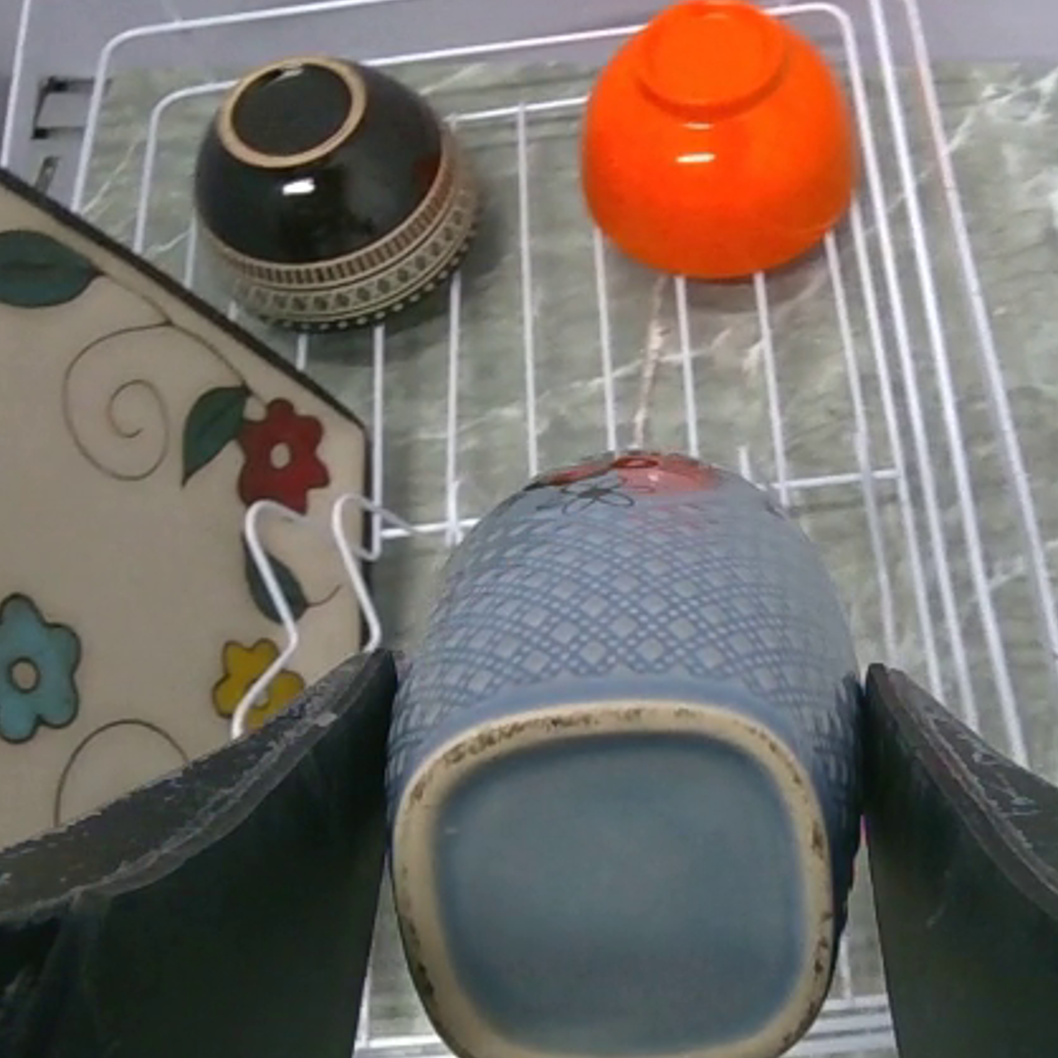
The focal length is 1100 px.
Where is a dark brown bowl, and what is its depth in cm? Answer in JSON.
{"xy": [335, 178], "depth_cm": 38.8}
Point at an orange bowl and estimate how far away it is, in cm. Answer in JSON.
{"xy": [715, 115], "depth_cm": 38.1}
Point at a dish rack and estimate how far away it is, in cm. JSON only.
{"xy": [811, 375], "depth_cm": 43.2}
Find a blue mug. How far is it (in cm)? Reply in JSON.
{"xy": [623, 727], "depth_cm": 10.5}
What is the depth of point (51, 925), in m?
0.064
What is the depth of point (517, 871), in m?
0.108
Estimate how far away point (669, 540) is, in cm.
12.9
